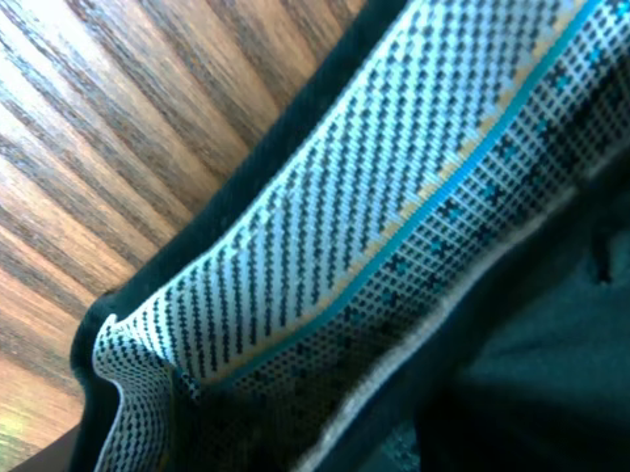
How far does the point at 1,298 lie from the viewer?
7.4 cm

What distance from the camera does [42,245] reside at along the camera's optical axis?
0.227 feet

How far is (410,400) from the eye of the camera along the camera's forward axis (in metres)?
0.078

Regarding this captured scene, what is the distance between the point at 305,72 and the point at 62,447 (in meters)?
0.064

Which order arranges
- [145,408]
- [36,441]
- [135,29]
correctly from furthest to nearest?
[36,441] → [145,408] → [135,29]

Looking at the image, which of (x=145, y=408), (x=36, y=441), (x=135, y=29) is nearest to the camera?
(x=135, y=29)

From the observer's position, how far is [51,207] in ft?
0.215

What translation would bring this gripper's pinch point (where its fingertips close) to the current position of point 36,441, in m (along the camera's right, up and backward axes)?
(-0.063, -0.016, -0.005)

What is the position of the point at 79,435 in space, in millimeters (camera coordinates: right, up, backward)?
(-35, -30, -61)

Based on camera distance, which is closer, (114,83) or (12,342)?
(114,83)

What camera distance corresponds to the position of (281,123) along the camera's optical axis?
0.208ft

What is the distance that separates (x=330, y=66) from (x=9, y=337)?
7.8 cm

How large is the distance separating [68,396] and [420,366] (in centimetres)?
7.6

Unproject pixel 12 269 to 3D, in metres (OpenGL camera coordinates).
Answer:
(-0.053, -0.006, -0.071)

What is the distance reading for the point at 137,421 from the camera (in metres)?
0.072

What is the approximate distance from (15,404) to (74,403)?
0.012 m

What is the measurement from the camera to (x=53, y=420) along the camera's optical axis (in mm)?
96

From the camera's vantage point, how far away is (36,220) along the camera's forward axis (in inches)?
2.62

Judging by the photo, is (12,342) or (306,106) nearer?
(306,106)

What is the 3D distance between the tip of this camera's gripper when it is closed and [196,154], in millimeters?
57

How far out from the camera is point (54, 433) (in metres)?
0.099

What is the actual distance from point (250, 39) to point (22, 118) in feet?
0.111

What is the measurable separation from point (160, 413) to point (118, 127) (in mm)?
49

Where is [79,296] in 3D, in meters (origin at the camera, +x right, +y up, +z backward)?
(-0.043, -0.011, -0.076)

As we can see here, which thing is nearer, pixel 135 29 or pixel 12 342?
pixel 135 29
